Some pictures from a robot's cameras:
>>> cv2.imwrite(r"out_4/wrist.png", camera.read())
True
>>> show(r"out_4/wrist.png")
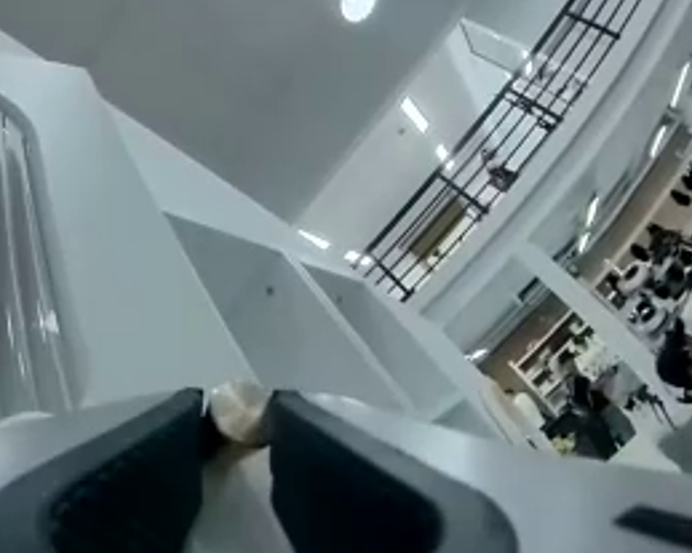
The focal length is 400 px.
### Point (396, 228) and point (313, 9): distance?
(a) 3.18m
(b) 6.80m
a

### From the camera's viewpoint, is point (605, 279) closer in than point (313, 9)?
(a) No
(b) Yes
a

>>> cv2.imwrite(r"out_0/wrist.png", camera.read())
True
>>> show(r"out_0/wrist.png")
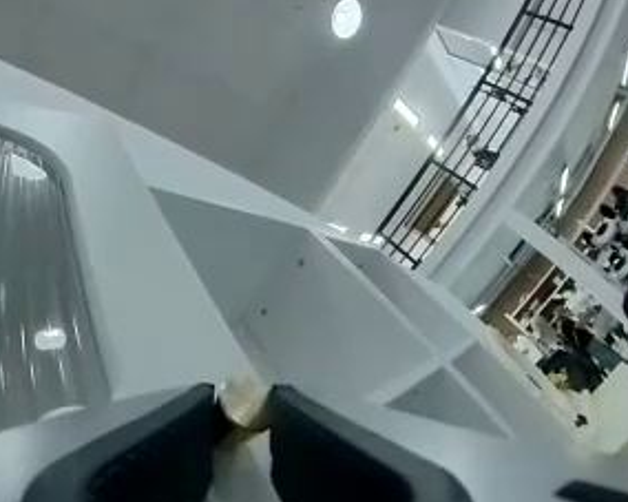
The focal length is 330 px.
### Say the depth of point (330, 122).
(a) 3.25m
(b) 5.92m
b

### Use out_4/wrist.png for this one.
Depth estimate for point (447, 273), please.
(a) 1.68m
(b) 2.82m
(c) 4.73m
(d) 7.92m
c

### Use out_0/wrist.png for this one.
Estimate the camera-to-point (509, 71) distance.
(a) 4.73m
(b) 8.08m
a

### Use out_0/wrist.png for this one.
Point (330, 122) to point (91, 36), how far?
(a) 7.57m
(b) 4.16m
b

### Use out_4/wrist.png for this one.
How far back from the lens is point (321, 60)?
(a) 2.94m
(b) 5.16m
b

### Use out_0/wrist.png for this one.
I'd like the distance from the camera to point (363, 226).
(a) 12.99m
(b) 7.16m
b

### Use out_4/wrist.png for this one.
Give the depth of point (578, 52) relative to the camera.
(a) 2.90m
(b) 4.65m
b

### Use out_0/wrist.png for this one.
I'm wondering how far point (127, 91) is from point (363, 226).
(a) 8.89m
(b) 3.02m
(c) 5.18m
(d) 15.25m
c

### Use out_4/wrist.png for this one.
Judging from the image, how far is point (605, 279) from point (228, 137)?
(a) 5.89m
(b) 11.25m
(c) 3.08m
a

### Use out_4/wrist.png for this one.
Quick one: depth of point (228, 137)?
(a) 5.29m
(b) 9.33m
a

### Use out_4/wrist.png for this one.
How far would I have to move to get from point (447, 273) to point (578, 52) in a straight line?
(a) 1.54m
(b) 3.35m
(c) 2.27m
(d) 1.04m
b

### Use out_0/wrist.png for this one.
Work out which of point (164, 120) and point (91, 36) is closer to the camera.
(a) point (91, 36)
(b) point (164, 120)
a

